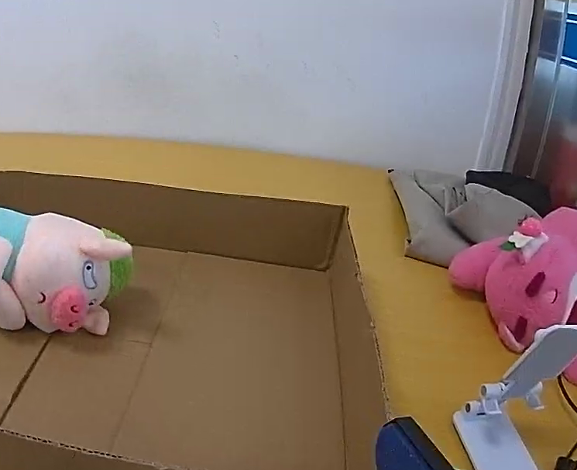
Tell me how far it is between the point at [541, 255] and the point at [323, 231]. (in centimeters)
25.3 cm.
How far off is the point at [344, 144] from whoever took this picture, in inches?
39.2 in.
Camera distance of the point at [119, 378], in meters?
0.357 m.
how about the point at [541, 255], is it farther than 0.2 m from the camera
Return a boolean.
True
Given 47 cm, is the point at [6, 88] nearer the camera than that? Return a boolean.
False
